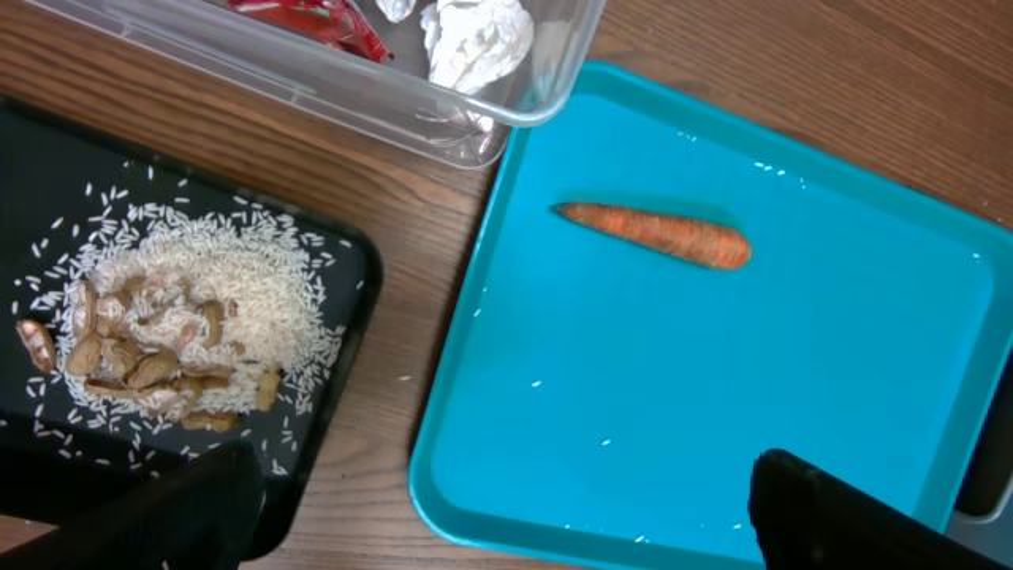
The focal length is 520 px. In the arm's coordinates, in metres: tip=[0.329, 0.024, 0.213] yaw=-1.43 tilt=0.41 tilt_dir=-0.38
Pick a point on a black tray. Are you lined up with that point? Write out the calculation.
Black tray: pixel (60, 157)
Going straight down, the gripper lands at: (427, 304)
Error right in the picture ≈ -0.183 m
Error up in the picture ≈ 0.078 m
Picture right, in the arm's axes = (cos(yaw), sin(yaw)) = (cos(-1.43), sin(-1.43)) = (0.140, -0.990)
Picture up, in the arm's axes = (-sin(yaw), cos(yaw)) = (0.990, 0.140)
Move = error right × picture right + error up × picture up = -0.183 × (0.140, -0.990) + 0.078 × (0.990, 0.140) = (0.052, 0.192) m
New position = tip + move = (0.329, 0.024) + (0.052, 0.192) = (0.381, 0.216) m
Distance to move = √(0.052² + 0.192²) = 0.199 m
Lined up (within 0.02 m)? 0.199 ≥ 0.02, so no
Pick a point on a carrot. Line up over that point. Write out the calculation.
Carrot: pixel (701, 243)
Going straight down, the gripper lands at: (427, 304)
Error right in the picture ≈ 0.163 m
Error up in the picture ≈ 0.039 m
Picture right, in the arm's axes = (cos(yaw), sin(yaw)) = (cos(-1.43), sin(-1.43)) = (0.140, -0.990)
Picture up, in the arm's axes = (-sin(yaw), cos(yaw)) = (0.990, 0.140)
Move = error right × picture right + error up × picture up = 0.163 × (0.140, -0.990) + 0.039 × (0.990, 0.140) = (0.061, -0.156) m
New position = tip + move = (0.329, 0.024) + (0.061, -0.156) = (0.390, -0.132) m
Distance to move = √(0.061² + (-0.156)²) = 0.168 m
Lined up already (within 0.02 m)? 0.168 ≥ 0.02, so no
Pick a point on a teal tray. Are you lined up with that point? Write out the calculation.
Teal tray: pixel (641, 366)
Going straight down, the gripper lands at: (427, 304)
Error right in the picture ≈ 0.139 m
Error up in the picture ≈ -0.044 m
Picture right, in the arm's axes = (cos(yaw), sin(yaw)) = (cos(-1.43), sin(-1.43)) = (0.140, -0.990)
Picture up, in the arm's axes = (-sin(yaw), cos(yaw)) = (0.990, 0.140)
Move = error right × picture right + error up × picture up = 0.139 × (0.140, -0.990) + (-0.044) × (0.990, 0.140) = (-0.024, -0.144) m
New position = tip + move = (0.329, 0.024) + (-0.024, -0.144) = (0.305, -0.120) m
Distance to move = √((-0.024)² + (-0.144)²) = 0.146 m
Lined up (within 0.02 m)? 0.146 ≥ 0.02, so no
